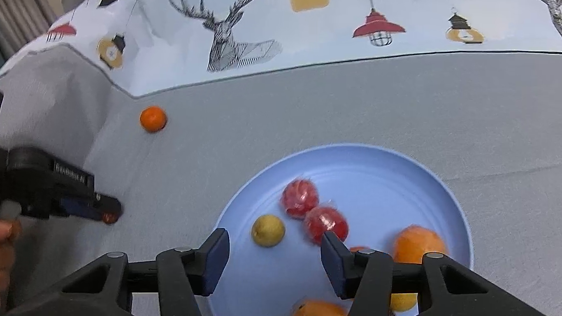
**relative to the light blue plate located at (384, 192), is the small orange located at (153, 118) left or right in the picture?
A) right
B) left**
B)

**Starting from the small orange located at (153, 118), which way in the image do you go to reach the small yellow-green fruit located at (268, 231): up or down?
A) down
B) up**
A)

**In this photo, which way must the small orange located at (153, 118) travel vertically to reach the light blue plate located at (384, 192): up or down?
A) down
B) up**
A)

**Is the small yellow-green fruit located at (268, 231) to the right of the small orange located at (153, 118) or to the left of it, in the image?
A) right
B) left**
A)

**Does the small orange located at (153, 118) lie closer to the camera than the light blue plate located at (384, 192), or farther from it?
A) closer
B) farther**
B)

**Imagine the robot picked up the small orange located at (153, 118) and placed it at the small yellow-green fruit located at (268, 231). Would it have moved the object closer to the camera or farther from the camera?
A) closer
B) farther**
A)

